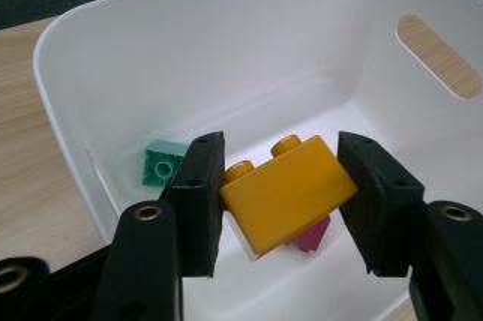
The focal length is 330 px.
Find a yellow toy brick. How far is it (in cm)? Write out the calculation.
Position in the image: (281, 195)
Edges: (235, 218), (334, 159)
Size in pixels = sqrt((334 - 235)^2 + (218 - 159)^2) = 115 px
Physical size: about 3.3 cm
Depth = focal length * physical size / size in pixels = 330 * 3.3 / 115 = 9.5 cm
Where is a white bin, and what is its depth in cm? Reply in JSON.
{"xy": [252, 50], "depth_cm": 26.0}
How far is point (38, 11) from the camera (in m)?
1.12
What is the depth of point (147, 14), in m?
0.18
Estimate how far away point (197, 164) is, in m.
0.09
